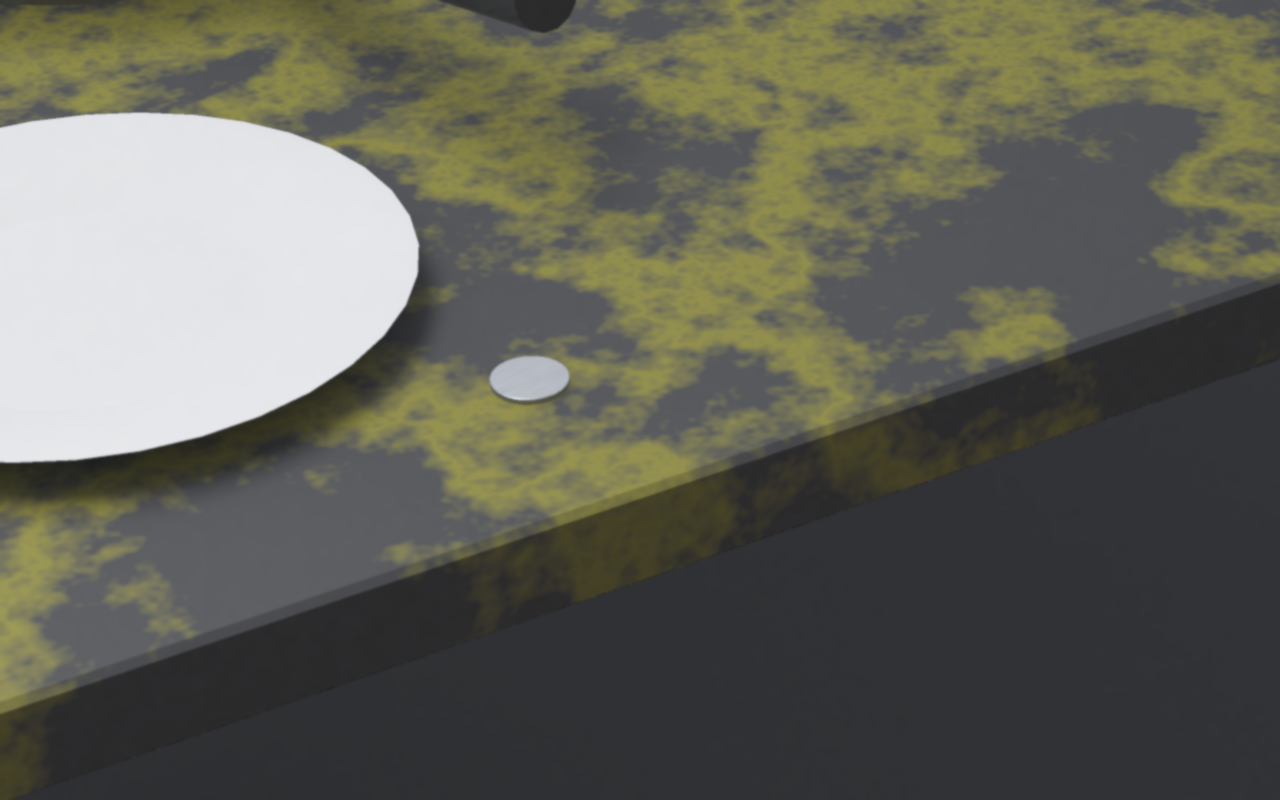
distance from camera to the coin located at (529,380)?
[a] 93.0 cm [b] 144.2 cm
a
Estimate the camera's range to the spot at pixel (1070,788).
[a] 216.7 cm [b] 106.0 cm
a
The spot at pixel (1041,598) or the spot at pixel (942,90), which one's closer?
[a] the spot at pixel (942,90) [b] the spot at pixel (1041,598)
a
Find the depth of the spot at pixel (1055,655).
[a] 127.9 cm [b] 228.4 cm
b
